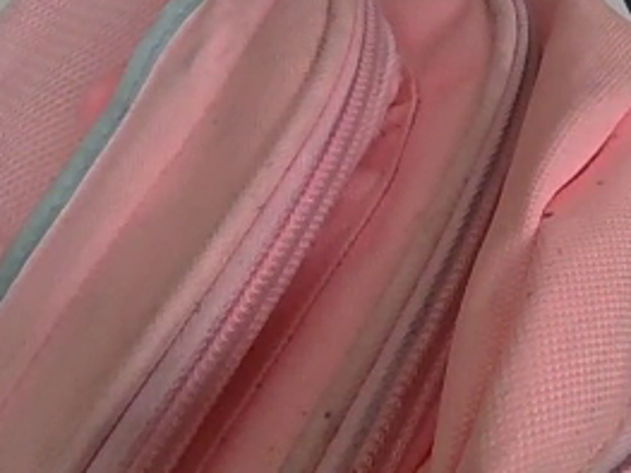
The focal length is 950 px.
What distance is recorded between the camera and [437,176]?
154 millimetres

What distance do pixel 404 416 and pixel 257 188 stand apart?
0.156 feet

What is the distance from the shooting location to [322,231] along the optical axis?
6.28 inches

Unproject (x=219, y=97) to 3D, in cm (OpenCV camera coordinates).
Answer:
(-1.7, -2.6, 18.1)

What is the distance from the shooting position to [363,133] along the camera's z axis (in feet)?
0.54

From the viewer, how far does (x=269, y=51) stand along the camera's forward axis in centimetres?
17.8

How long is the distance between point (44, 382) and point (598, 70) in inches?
4.06

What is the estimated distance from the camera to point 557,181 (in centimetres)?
12.1

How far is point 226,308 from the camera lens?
0.506ft

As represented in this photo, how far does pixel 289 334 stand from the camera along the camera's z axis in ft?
0.51

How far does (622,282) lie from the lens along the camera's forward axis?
111 millimetres

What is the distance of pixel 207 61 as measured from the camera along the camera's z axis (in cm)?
18.5

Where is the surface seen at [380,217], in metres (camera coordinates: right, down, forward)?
(0.011, -0.003, 0.159)

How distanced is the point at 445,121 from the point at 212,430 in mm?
64

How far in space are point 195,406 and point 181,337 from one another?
0.036 ft

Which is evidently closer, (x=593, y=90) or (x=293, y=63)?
(x=593, y=90)

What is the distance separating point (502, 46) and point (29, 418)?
0.10 meters

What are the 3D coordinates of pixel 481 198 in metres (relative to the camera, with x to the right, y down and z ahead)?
(0.025, -0.006, 0.142)

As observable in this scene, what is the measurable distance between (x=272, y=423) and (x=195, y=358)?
16mm
